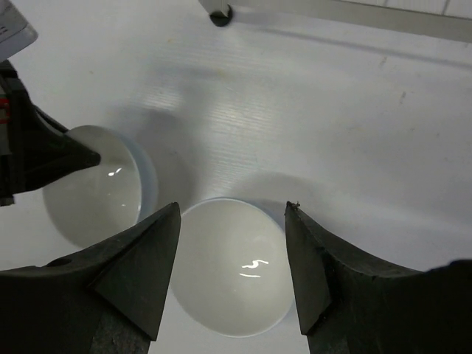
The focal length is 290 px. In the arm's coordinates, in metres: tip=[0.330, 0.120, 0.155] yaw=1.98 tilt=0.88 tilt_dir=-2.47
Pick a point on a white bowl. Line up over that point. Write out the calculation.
White bowl: at (231, 279)
Where the gripper would land: (282, 188)
Error right in the picture ≈ -0.051 m
Error up in the picture ≈ -0.095 m
Picture right, in the arm's axes = (cos(yaw), sin(yaw)) = (cos(1.98), sin(1.98)) = (-0.398, 0.917)
Picture up, in the arm's axes = (-sin(yaw), cos(yaw)) = (-0.917, -0.398)
Move = error right × picture right + error up × picture up = -0.051 × (-0.398, 0.917) + (-0.095) × (-0.917, -0.398) = (0.107, -0.009) m
New position = tip + move = (0.330, 0.120) + (0.107, -0.009) = (0.437, 0.111) m
Distance to move = √(0.107² + (-0.009)²) = 0.107 m
Lined up already (within 0.02 m)? 0.107 ≥ 0.02, so no
